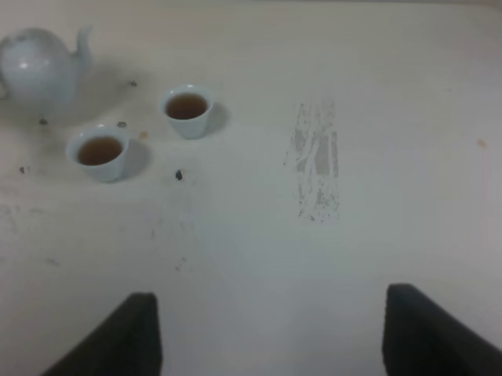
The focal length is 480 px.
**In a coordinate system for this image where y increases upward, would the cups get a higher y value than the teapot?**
No

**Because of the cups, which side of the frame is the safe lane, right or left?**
Right

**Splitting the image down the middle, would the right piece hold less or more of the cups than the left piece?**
Less

